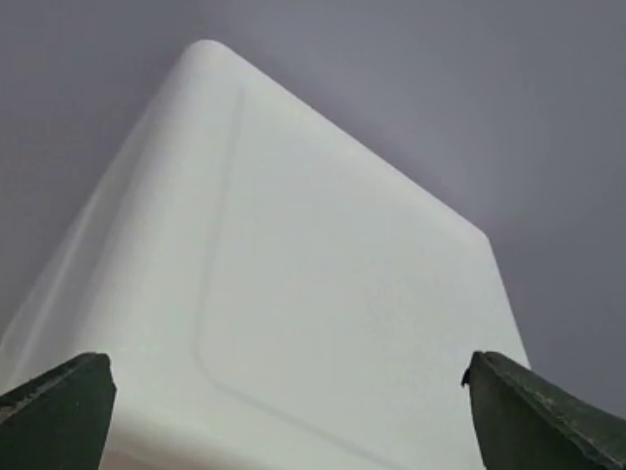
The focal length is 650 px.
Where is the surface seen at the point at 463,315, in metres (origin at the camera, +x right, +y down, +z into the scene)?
(0.114, 0.061, 0.490)

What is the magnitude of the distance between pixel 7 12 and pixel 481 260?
449 mm

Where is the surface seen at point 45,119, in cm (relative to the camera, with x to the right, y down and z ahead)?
(-23.8, -10.2, 59.0)

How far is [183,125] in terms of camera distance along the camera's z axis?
16.28 inches

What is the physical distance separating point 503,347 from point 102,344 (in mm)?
333

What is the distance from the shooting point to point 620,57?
1.769 feet

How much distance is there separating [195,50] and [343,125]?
0.143m

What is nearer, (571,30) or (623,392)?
(571,30)

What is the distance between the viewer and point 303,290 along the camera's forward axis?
37.2 centimetres

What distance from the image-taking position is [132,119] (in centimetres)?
58.5

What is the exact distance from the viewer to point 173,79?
48.8 centimetres

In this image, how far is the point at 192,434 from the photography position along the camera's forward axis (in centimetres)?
25.7

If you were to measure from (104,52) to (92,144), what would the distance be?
0.293 ft

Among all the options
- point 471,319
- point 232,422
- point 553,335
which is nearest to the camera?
point 232,422

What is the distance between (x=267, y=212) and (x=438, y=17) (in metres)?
0.233

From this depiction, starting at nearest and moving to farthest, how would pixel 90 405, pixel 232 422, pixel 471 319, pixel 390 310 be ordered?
pixel 90 405
pixel 232 422
pixel 390 310
pixel 471 319

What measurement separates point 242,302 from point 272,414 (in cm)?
6.4

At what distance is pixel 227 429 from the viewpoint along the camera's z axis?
0.875 feet

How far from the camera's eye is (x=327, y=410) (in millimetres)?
314

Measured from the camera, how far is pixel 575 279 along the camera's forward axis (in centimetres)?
68.5

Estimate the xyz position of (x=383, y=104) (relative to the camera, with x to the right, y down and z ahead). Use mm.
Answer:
(61, -111, 571)

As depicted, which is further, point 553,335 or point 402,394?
point 553,335

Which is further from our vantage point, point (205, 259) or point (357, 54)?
point (357, 54)
